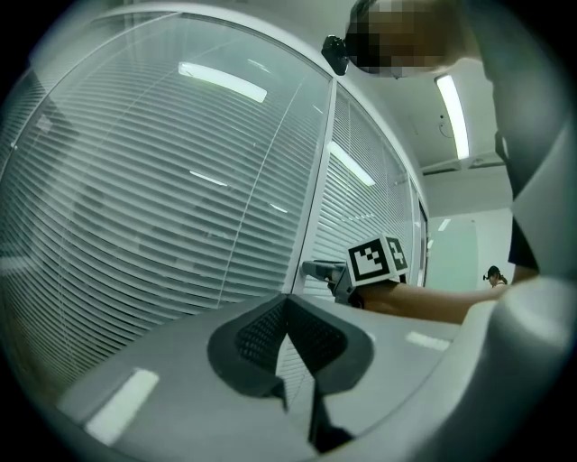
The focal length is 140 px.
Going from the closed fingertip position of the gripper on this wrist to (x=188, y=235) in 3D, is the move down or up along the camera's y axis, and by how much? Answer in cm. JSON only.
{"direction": "up", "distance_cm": 4.4}

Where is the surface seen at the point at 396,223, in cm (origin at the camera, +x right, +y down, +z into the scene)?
(66.8, -4.3, 72.0)

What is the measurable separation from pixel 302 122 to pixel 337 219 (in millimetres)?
361

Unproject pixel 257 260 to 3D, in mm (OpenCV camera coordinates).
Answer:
(-72, 69, 302)

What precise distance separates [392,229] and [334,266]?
0.690 metres

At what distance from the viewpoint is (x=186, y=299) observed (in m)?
0.219

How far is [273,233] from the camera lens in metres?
0.326

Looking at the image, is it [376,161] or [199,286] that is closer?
[199,286]

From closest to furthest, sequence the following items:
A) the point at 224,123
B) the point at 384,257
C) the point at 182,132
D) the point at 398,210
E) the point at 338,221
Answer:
the point at 384,257 < the point at 182,132 < the point at 224,123 < the point at 338,221 < the point at 398,210

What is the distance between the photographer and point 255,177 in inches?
12.24

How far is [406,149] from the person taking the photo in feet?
3.762

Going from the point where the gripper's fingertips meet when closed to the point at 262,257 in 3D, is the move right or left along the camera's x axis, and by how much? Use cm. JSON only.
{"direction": "left", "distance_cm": 6.8}

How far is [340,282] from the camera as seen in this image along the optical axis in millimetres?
206

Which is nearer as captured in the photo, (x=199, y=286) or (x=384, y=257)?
(x=384, y=257)

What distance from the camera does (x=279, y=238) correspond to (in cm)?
33.2

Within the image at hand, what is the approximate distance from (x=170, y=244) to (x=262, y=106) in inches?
17.47

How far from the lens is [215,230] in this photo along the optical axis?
0.852 ft

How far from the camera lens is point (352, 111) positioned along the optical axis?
619 mm

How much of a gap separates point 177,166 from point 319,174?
1.202ft

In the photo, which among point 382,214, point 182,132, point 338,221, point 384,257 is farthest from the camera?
point 382,214

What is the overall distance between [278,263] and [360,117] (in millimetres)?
984

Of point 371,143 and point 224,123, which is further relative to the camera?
point 371,143

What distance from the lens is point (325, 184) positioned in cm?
42.5

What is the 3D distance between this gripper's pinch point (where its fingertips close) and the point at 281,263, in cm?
22.4

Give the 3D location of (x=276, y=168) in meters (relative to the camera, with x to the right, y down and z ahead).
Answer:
(-0.033, -0.164, 0.341)

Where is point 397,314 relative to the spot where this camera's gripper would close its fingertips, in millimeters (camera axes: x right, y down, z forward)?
(146, 67, 35)

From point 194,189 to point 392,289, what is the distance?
15.32 inches
